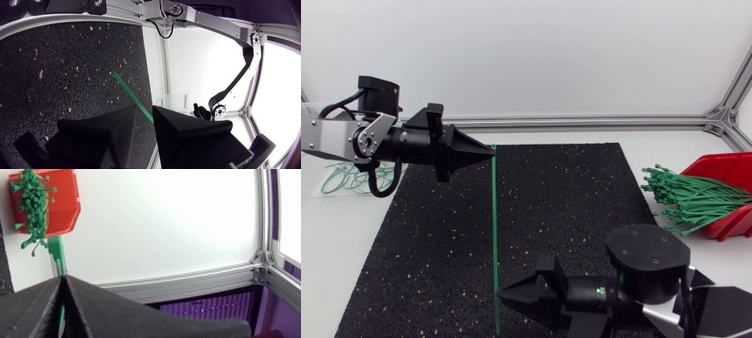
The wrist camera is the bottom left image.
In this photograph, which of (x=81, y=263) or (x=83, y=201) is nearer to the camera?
(x=83, y=201)

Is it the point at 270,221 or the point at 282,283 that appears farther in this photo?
the point at 270,221

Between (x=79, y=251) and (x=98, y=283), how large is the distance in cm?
13.1

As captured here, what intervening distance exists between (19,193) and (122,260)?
1.549 feet

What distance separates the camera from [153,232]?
2.858 feet

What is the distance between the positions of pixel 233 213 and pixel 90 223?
0.498 metres

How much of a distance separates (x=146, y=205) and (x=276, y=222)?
1.636ft

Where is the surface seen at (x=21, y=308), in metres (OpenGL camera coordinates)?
(-0.031, -0.015, -0.059)

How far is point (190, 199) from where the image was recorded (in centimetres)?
85.9

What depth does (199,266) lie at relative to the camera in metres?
0.938

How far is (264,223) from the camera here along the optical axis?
0.898m

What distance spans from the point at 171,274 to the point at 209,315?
2.209 m

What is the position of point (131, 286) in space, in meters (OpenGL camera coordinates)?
(-0.061, -0.110, -0.882)

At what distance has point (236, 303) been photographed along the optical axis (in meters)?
2.963

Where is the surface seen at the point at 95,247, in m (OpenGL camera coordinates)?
(-0.181, 0.021, -0.855)

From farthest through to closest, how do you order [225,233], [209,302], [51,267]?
[209,302] → [225,233] → [51,267]

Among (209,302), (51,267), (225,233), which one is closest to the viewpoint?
(51,267)

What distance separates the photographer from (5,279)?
0.419 meters

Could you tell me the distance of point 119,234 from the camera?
2.807 feet

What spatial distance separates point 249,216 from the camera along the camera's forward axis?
0.914 m

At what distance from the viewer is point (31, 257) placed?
60.0 cm

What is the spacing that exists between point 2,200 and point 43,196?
0.107 m

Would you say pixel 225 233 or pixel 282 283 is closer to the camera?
pixel 282 283
